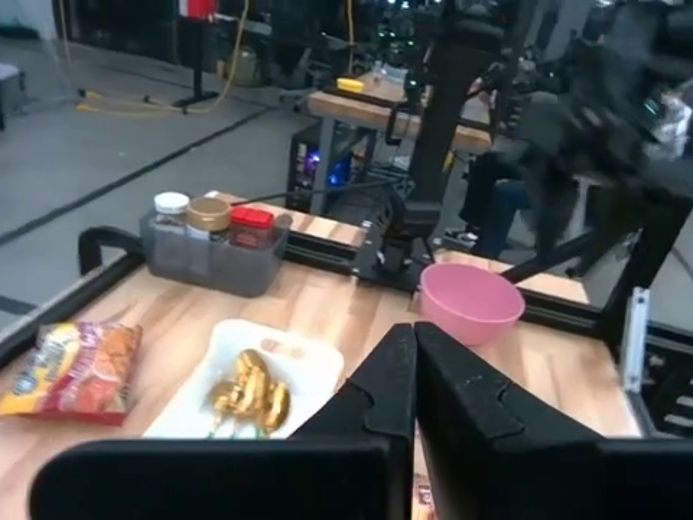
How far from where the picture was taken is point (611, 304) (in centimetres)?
71.2

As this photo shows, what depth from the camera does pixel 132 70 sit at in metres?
5.501

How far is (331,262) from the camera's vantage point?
79.1cm

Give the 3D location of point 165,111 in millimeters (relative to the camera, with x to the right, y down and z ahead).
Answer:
(-1707, -1400, 4530)

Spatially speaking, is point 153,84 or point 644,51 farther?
point 153,84

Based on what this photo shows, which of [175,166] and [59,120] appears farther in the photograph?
[59,120]

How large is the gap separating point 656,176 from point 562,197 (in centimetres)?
10.1

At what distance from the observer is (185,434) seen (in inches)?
18.29

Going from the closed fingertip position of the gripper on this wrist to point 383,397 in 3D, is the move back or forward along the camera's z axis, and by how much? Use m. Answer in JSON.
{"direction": "back", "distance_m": 0.041}

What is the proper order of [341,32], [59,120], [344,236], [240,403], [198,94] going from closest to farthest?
[240,403]
[344,236]
[59,120]
[341,32]
[198,94]

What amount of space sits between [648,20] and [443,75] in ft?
0.921

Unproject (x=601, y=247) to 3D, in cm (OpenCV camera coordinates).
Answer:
(20.0, -1.0, 35.2)

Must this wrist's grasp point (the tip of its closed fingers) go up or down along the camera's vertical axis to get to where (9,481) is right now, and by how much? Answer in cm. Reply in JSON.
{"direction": "down", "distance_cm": 17.0}

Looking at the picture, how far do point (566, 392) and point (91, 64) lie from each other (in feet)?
20.158

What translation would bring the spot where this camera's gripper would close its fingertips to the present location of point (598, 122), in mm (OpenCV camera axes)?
(161, -118, 210)

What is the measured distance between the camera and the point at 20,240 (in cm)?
233.3

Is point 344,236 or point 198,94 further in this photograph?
point 198,94

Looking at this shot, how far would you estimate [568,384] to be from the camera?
2.047ft

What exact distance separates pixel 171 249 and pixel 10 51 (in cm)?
582.8

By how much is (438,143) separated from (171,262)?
0.415m

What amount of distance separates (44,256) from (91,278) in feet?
6.263

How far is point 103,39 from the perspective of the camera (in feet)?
17.474

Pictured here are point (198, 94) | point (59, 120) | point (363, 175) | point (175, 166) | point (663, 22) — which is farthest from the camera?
point (198, 94)

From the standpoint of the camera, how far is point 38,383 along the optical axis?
0.461 metres

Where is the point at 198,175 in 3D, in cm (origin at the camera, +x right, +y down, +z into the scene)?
(-103.6, -59.4, 336.4)

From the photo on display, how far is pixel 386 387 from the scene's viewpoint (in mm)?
71

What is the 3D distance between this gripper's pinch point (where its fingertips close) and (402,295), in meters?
0.657
